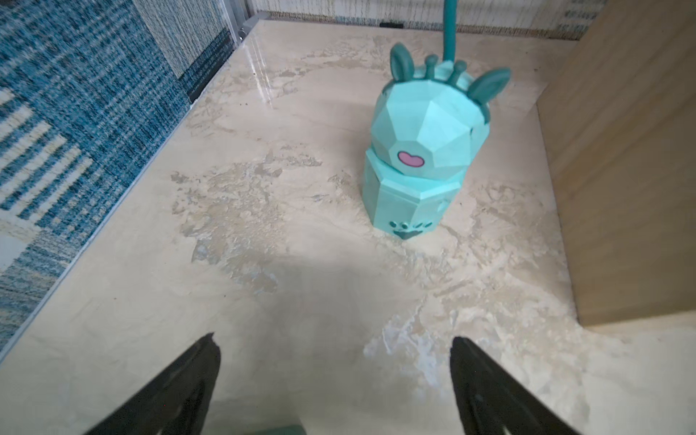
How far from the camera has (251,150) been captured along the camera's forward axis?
0.236 meters

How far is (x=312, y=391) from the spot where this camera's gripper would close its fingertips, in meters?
0.063

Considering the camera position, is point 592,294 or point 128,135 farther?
point 128,135

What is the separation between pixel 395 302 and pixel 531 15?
1.254ft

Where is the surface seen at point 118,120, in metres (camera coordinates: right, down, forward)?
(-0.239, -0.093, 0.266)

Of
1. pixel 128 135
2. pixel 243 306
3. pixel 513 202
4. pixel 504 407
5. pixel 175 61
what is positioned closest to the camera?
pixel 504 407

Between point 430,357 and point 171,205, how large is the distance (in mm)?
225

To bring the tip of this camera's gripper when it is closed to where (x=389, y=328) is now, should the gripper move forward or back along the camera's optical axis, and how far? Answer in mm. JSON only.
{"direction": "forward", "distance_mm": 56}

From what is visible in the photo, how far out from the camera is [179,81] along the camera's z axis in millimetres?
332

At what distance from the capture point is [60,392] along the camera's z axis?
0.145 meters

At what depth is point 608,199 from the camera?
5.49 inches

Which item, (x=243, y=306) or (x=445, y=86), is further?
(x=243, y=306)

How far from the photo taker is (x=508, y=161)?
0.211 m

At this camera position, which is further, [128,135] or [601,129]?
[128,135]

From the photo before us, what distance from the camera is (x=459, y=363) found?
3.54 inches

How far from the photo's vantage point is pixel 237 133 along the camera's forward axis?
25.0 cm

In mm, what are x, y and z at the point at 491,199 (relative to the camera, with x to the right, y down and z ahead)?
(123, -9, 194)

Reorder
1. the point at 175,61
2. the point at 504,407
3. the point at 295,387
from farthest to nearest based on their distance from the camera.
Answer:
the point at 175,61 > the point at 295,387 > the point at 504,407

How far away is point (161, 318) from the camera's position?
6.43 inches

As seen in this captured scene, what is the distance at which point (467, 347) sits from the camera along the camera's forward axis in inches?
3.37

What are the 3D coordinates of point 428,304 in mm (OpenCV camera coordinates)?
(59, 57, 157)

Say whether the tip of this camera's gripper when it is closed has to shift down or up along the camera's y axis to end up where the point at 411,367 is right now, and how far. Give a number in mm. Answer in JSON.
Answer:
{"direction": "down", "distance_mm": 34}

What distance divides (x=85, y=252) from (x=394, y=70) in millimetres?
258

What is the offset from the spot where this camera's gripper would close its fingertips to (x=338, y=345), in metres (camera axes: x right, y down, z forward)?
(0.001, 0.026, 0.053)

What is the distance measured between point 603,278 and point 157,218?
12.07 inches

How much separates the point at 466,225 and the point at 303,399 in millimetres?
154
